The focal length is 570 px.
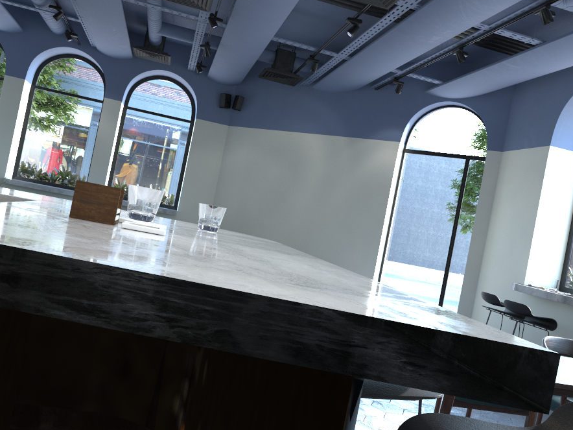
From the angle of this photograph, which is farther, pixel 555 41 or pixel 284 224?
pixel 284 224

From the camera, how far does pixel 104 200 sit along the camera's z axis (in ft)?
4.97

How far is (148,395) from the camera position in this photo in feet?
8.72

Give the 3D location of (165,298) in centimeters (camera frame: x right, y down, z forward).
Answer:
(-22, 15, 104)

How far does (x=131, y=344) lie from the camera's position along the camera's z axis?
2.70m

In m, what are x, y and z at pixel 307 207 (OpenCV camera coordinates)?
(0.34, -0.12, 9.31)

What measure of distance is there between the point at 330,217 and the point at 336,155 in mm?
997

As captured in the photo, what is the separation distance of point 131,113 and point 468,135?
19.5 feet

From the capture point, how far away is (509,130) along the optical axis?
7.72m

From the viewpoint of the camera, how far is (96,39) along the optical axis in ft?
29.5

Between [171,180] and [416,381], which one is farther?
[171,180]

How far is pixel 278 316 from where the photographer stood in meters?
1.08

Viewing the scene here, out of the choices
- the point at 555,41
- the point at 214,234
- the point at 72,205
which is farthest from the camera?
the point at 555,41

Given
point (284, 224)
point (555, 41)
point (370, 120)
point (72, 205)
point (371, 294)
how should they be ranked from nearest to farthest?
point (371, 294), point (72, 205), point (555, 41), point (370, 120), point (284, 224)

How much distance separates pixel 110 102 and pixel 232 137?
2.17 meters

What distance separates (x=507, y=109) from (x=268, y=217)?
13.4ft

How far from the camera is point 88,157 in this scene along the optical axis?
34.0 ft

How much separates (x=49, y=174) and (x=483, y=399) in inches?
414

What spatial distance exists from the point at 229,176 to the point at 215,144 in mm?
652

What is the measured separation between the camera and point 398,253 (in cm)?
862

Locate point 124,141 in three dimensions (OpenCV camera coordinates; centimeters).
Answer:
(-295, -134, 1048)

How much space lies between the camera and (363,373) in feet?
2.51

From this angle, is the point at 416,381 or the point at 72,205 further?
the point at 72,205
